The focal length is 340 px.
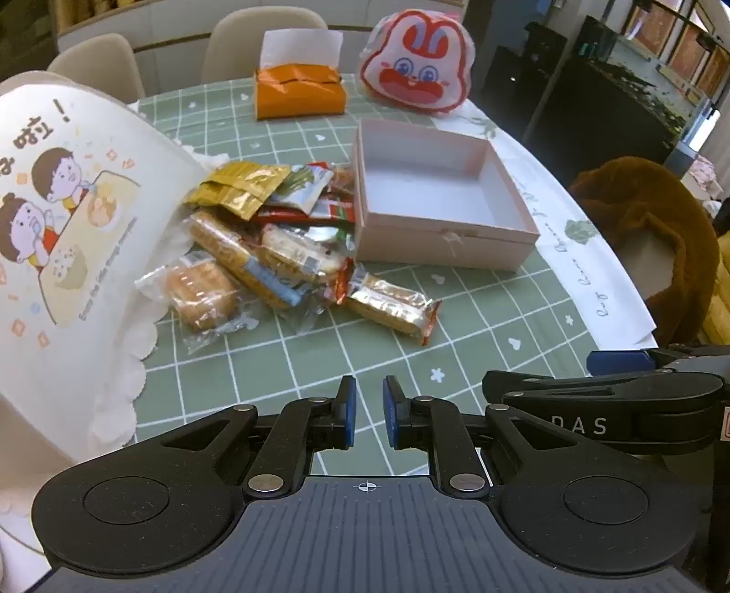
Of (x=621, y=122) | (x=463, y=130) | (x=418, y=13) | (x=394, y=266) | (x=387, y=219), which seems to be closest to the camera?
(x=387, y=219)

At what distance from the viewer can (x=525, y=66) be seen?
1.810 m

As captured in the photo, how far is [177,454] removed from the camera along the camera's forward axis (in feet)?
0.207

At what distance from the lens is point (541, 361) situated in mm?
330

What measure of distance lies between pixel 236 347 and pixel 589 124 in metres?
2.366

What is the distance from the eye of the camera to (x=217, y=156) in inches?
16.09

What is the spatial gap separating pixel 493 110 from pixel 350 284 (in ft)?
8.290

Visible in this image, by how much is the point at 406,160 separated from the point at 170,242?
341mm

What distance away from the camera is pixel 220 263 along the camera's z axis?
309 mm

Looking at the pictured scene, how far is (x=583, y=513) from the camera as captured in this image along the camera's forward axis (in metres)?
0.043

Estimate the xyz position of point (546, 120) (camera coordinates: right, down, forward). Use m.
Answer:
(1.290, -1.295, 1.943)

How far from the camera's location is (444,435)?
0.078m

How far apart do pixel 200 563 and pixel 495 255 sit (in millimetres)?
382

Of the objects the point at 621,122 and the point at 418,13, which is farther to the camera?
the point at 621,122

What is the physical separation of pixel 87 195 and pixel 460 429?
1.130ft

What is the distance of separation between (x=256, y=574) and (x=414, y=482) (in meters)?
0.035

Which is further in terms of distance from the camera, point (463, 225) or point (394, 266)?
point (394, 266)

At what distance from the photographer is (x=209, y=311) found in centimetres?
26.4

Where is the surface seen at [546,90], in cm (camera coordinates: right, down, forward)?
(128.3, -149.4, 182.8)

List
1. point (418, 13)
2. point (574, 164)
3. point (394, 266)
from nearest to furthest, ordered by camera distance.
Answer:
point (394, 266) → point (418, 13) → point (574, 164)

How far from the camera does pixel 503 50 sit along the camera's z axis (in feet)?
6.069

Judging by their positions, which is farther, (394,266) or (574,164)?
(574,164)

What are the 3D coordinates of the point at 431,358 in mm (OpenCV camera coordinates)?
(61, 53, 313)
